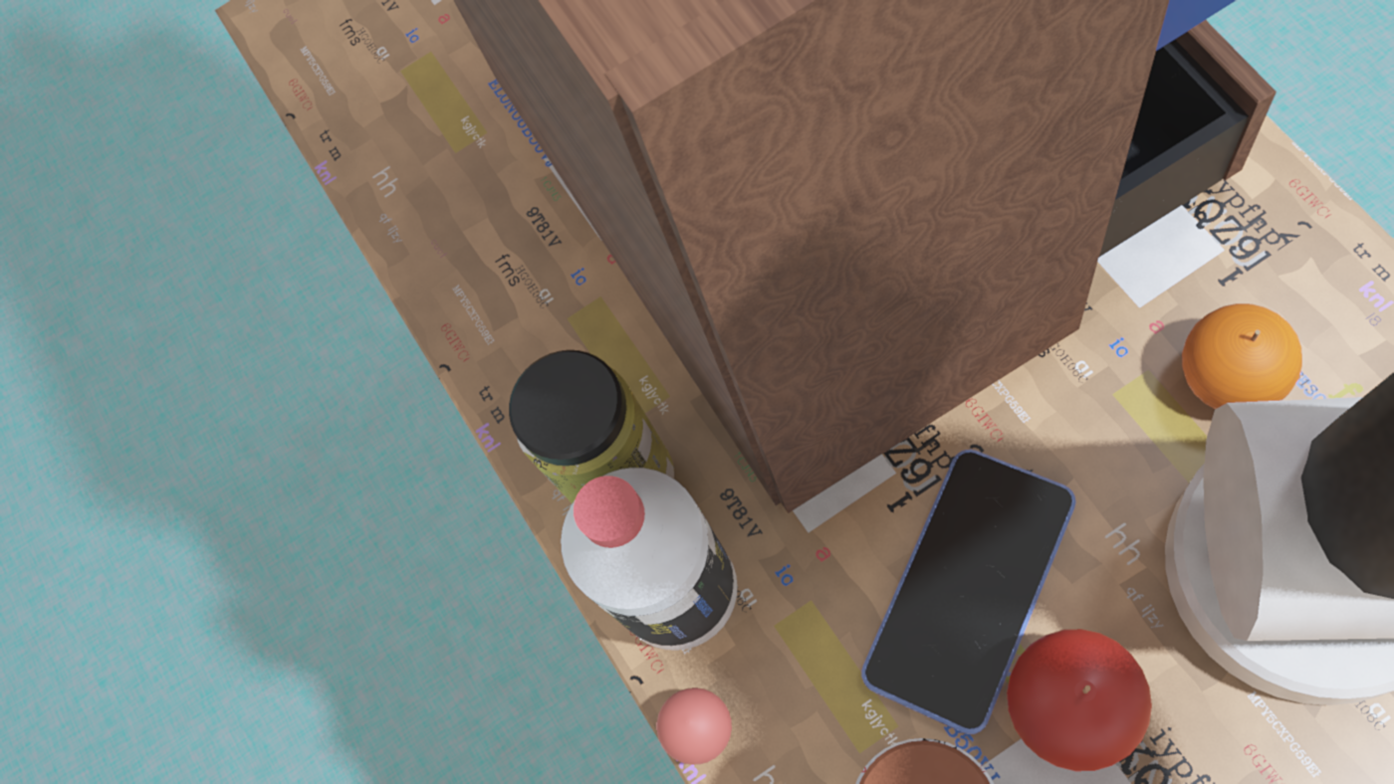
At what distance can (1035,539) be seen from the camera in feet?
2.328

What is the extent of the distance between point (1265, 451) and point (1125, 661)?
0.135 m

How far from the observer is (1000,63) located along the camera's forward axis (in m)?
0.443

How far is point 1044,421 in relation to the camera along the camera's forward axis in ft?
2.428

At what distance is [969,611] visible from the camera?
702 millimetres

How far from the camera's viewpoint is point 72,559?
1804mm

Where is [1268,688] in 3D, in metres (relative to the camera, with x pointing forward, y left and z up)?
(0.659, -0.288, -0.150)

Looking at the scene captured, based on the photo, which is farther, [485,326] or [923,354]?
[485,326]

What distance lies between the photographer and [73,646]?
1.759 m

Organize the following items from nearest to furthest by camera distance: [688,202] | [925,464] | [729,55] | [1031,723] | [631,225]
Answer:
[729,55], [688,202], [631,225], [1031,723], [925,464]

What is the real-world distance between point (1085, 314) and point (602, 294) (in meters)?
0.290

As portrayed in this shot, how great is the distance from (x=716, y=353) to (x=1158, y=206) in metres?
0.334

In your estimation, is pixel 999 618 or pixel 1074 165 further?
pixel 999 618

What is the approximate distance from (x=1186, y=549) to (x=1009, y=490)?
9.8 centimetres

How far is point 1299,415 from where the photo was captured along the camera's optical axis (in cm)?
57.4

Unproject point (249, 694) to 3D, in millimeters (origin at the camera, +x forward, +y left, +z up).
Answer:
(1694, 581, -393)

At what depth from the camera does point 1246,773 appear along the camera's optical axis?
0.660 meters
